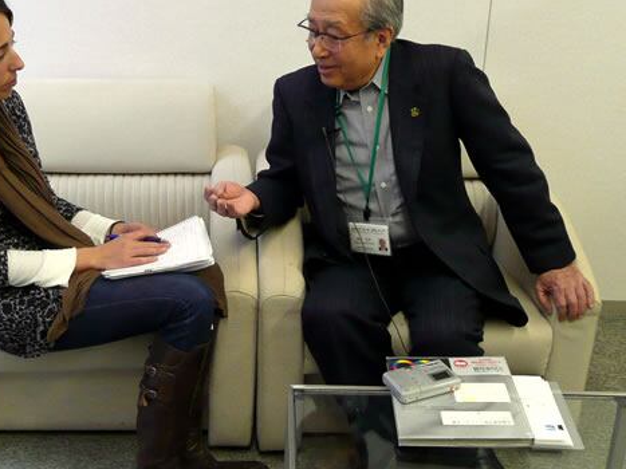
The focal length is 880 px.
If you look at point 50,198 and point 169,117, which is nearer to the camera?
point 50,198

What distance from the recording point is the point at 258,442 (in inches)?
97.9

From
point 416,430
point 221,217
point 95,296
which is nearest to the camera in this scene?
point 416,430

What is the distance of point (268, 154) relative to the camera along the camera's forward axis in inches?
101

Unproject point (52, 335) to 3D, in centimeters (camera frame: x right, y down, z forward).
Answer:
(-63, 25, 211)

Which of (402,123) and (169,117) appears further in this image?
(169,117)

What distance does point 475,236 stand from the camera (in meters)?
2.47

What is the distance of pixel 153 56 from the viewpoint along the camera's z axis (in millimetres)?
2956

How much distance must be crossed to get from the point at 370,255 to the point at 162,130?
83cm

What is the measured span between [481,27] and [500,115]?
2.37 feet

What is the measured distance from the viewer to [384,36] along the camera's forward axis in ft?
7.38

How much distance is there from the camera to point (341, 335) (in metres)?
2.23

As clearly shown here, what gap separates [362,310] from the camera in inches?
89.0

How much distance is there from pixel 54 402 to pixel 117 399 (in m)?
0.17

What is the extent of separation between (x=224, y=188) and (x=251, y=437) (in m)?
0.72

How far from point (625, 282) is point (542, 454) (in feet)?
5.62

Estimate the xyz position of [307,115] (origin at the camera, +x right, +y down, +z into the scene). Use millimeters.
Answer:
(-15, -325, 2411)

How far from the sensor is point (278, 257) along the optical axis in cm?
238

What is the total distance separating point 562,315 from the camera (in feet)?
7.63

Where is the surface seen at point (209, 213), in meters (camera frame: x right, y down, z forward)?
(-0.33, -0.07, 2.83)

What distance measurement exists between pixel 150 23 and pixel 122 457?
1411 millimetres

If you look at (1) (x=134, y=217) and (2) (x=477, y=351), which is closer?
(2) (x=477, y=351)

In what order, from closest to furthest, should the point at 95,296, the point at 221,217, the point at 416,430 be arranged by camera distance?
the point at 416,430, the point at 95,296, the point at 221,217
